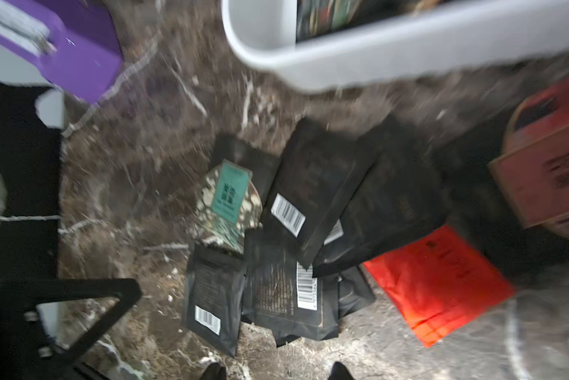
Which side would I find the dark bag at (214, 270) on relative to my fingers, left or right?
left

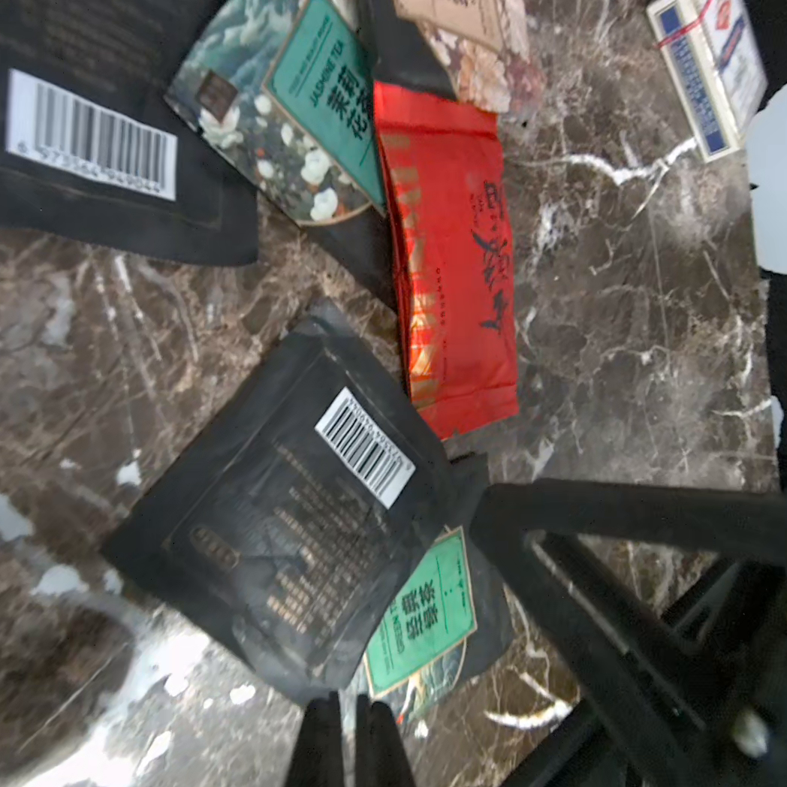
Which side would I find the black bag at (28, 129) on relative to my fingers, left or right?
left

